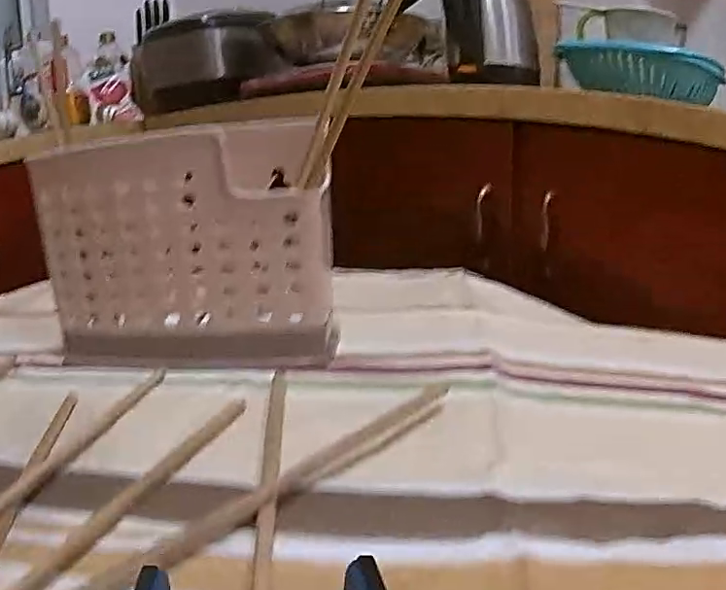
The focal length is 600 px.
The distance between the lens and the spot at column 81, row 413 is 30.3 centimeters.
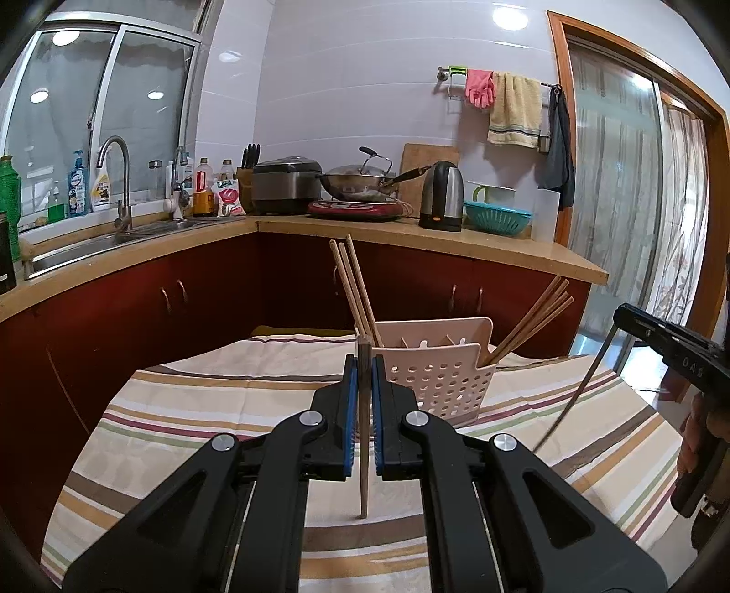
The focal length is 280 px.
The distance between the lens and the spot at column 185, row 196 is 99.6 centimeters.
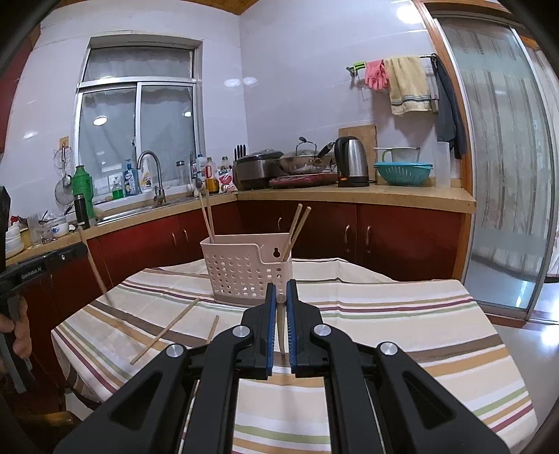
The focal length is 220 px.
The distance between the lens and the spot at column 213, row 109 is 156.3 centimeters.
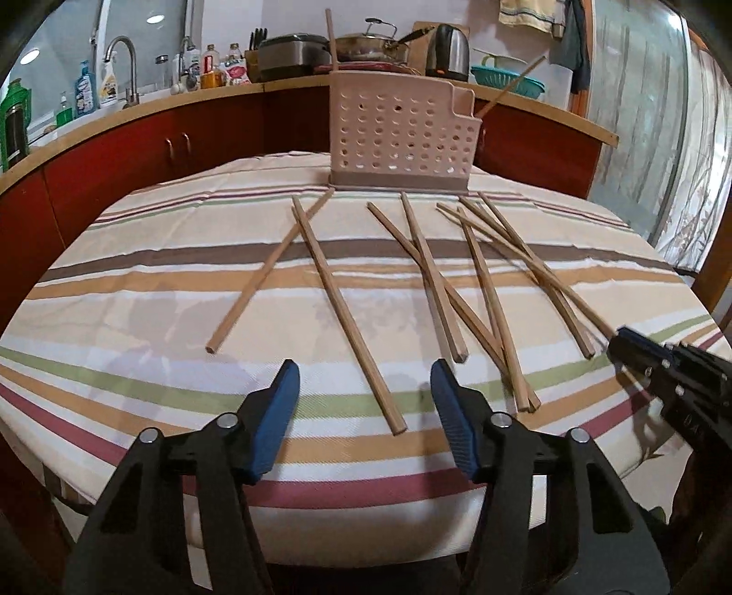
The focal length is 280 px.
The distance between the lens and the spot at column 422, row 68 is 91.5 centimeters.
